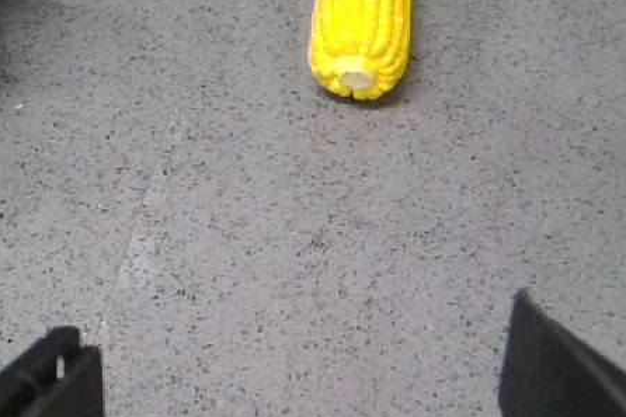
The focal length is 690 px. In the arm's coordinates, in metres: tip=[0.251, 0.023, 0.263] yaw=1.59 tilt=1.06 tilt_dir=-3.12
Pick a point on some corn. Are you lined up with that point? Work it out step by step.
Corn: pixel (360, 49)
Going straight down, the gripper lands: below the picture
Gap right in the picture ≈ 0.031 m
Gap up in the picture ≈ 0.216 m
Picture right, in the arm's axes = (cos(yaw), sin(yaw)) = (cos(1.59), sin(1.59)) = (-0.019, 1.000)
Picture up, in the arm's axes = (-sin(yaw), cos(yaw)) = (-1.000, -0.019)
Move = gap right · picture right + gap up · picture up = 0.031 · (-0.019, 1.000) + 0.216 · (-1.000, -0.019) = (-0.217, 0.027) m
Target = tip + move = (0.251, 0.023) + (-0.217, 0.027) = (0.034, 0.050) m
Distance to move = √((-0.217)² + 0.027²) = 0.219 m
Lined up (within 0.02 m)? 0.219 ≥ 0.02, so no
